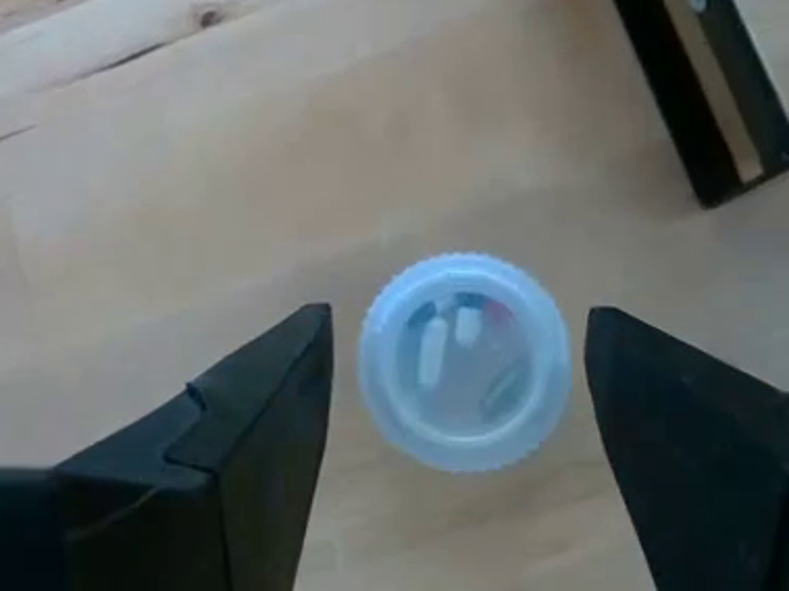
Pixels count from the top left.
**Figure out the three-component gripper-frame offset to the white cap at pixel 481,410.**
0.1 inches to the right, 0.5 inches down, 0.0 inches back.

